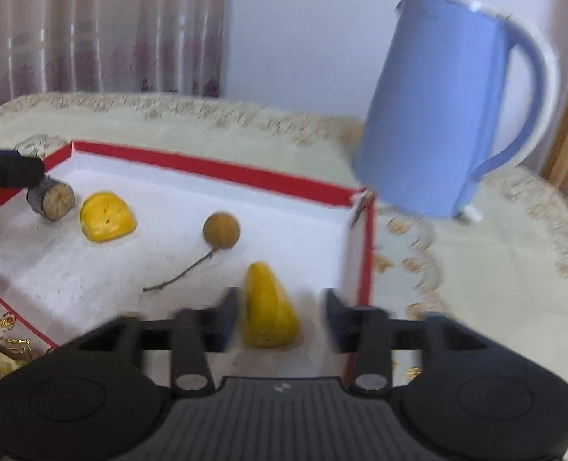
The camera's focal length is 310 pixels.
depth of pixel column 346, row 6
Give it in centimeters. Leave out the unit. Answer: 75.9
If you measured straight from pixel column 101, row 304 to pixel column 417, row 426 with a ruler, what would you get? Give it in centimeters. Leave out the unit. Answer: 18.8
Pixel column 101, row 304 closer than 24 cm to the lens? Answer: yes
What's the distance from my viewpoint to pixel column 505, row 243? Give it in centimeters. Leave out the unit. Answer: 27.7
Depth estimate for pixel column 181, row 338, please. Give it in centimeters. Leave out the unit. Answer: 7.5
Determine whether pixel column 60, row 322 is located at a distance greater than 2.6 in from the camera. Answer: yes
